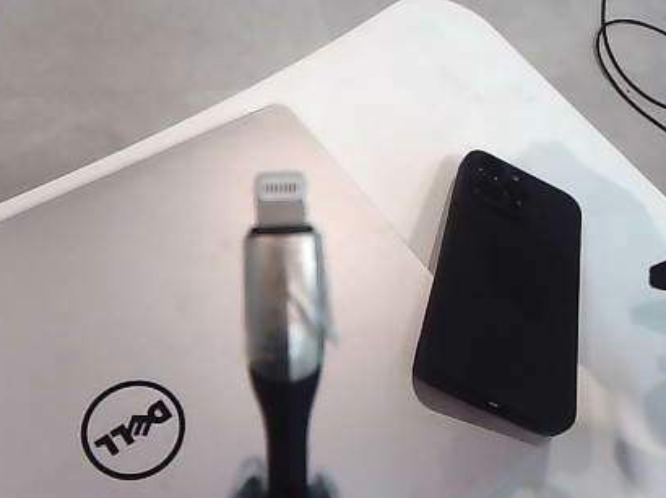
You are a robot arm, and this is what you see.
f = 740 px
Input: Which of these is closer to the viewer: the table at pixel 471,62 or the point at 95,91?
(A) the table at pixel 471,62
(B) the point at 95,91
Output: (A) the table at pixel 471,62
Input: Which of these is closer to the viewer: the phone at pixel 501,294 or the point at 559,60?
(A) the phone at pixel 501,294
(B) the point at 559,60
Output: (A) the phone at pixel 501,294
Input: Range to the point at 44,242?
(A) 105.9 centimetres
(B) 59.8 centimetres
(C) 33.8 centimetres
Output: (C) 33.8 centimetres
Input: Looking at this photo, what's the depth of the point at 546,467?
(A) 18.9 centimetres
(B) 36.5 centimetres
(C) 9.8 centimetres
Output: (B) 36.5 centimetres
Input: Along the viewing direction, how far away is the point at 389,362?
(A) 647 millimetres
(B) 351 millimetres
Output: (B) 351 millimetres
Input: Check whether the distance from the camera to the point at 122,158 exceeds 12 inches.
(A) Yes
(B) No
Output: (A) Yes
